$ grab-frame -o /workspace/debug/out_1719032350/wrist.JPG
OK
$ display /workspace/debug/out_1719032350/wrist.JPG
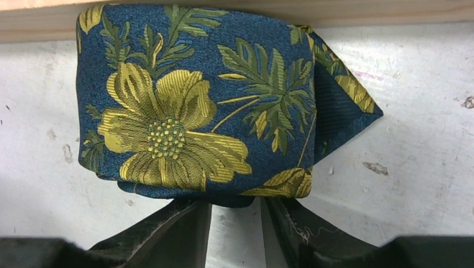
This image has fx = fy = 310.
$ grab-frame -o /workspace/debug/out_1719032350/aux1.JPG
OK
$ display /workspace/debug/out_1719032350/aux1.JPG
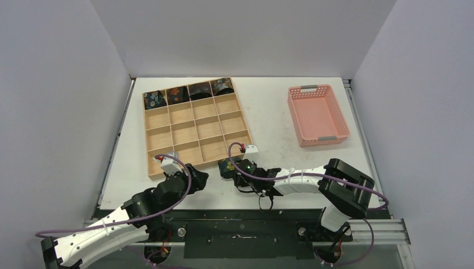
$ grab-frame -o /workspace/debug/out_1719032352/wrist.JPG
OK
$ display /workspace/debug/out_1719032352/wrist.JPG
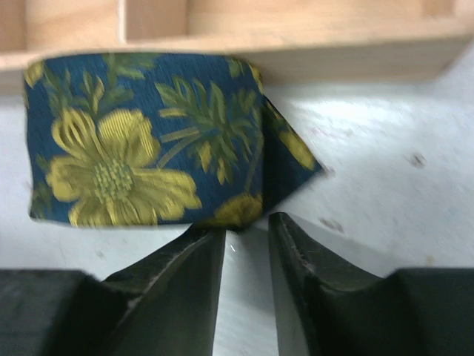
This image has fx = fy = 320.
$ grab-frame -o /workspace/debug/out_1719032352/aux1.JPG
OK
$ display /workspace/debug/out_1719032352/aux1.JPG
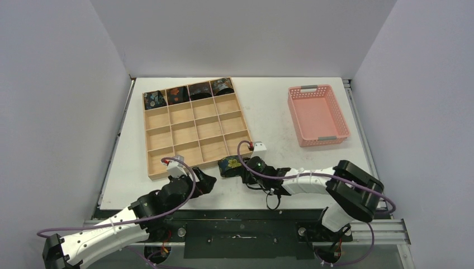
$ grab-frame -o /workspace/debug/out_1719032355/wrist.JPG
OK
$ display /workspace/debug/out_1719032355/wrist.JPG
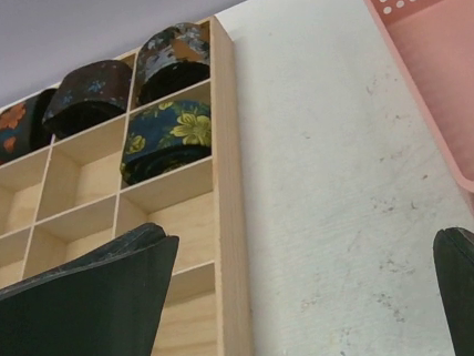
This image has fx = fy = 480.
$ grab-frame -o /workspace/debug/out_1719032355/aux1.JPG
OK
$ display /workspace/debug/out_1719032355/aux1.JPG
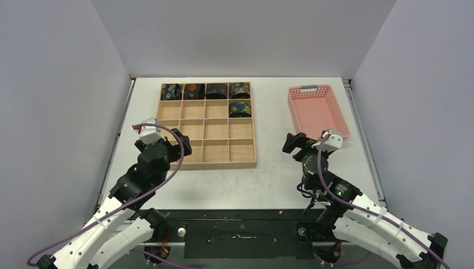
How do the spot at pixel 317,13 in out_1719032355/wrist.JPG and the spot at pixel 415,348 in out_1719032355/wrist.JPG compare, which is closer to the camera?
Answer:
The spot at pixel 415,348 in out_1719032355/wrist.JPG
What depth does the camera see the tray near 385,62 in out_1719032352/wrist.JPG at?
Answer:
106 mm
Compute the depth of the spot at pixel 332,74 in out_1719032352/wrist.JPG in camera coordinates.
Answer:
125 mm
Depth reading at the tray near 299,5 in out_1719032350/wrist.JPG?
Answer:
116 mm
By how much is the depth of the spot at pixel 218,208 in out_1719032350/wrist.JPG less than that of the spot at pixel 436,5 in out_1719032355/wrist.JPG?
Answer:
327 mm
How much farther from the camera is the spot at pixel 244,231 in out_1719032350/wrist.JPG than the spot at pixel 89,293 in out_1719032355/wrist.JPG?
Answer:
58 mm
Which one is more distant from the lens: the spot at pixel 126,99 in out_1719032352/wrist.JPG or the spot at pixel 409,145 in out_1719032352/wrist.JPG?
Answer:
The spot at pixel 409,145 in out_1719032352/wrist.JPG
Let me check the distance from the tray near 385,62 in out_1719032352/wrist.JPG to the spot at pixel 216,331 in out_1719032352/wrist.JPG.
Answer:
146 mm
